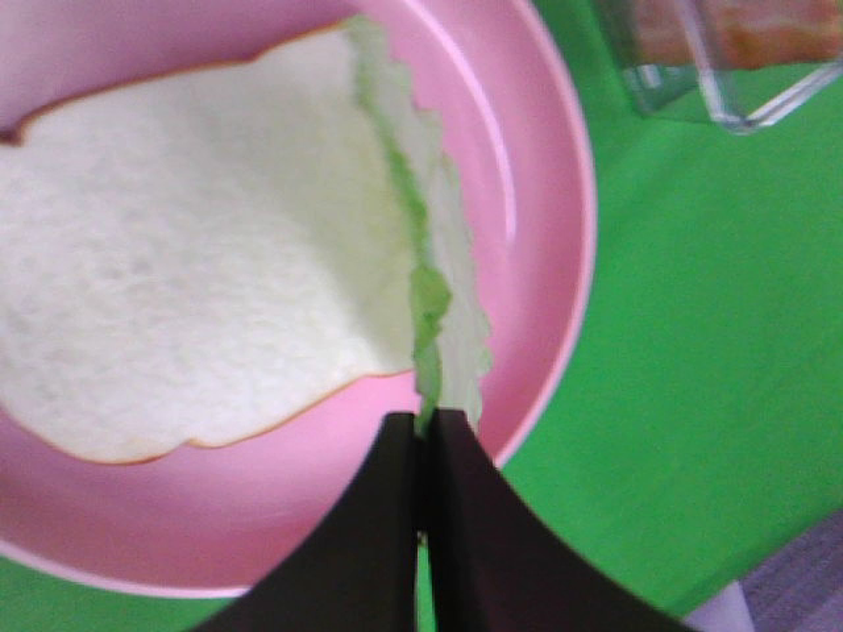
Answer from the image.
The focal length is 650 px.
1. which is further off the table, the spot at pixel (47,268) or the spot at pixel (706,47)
the spot at pixel (706,47)
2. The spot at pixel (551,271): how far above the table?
about 0.022 metres
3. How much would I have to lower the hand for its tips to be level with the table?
about 0.103 metres
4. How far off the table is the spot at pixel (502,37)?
about 0.027 metres
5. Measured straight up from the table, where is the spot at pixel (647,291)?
about 0.000 metres
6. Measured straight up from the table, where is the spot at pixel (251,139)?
about 0.030 metres
